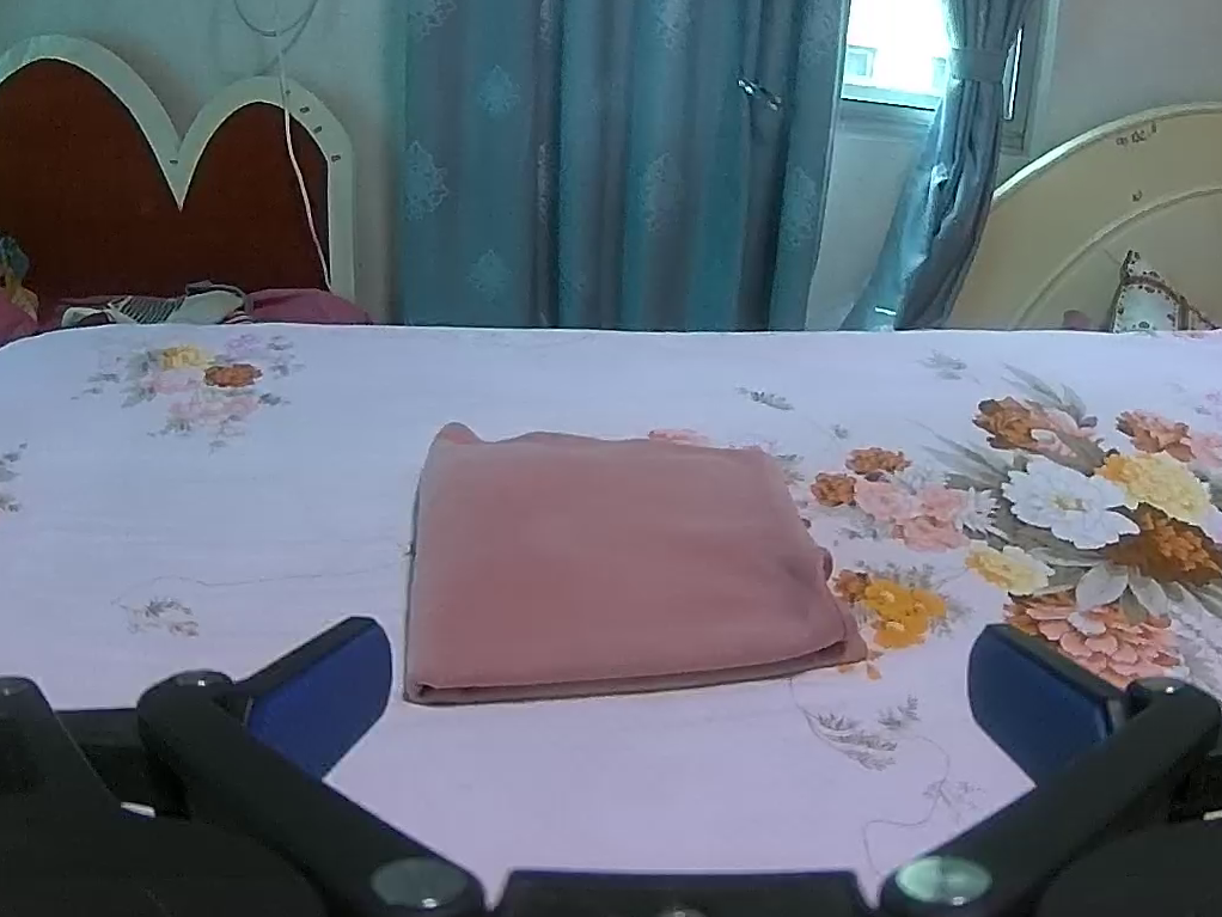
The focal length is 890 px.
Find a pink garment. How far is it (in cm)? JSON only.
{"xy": [613, 562], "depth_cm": 53.9}
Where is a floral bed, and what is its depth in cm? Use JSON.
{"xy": [105, 562], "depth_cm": 47.6}
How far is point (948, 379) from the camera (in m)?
0.903
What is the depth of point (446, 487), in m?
0.602
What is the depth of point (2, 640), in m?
0.386
